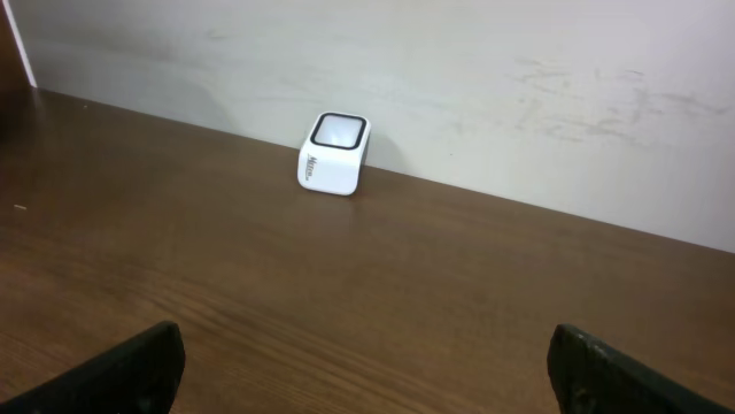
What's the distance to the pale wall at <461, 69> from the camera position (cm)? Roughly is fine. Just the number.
56
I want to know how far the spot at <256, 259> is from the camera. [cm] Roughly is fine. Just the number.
40
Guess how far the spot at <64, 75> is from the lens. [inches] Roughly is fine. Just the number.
33
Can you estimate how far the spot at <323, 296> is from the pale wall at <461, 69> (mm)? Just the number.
395
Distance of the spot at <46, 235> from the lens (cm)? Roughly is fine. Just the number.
40
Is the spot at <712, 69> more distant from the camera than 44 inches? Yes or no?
No
